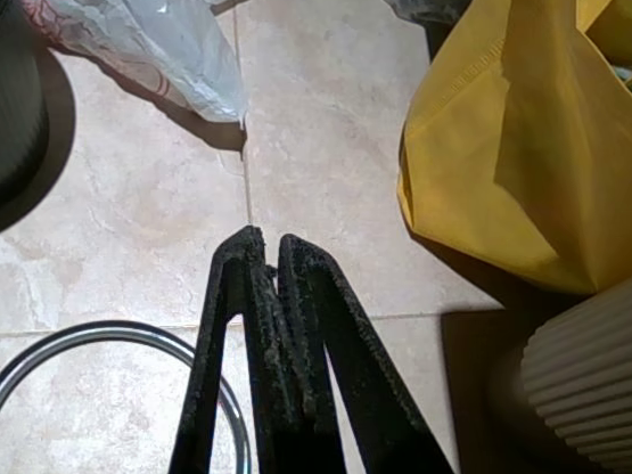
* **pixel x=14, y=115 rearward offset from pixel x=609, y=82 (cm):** 14
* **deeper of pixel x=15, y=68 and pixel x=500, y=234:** pixel x=500, y=234
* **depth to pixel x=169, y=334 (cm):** 69
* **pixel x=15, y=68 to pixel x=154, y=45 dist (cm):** 14
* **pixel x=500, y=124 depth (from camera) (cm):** 65
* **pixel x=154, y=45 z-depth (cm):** 67
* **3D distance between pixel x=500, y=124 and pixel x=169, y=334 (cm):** 35
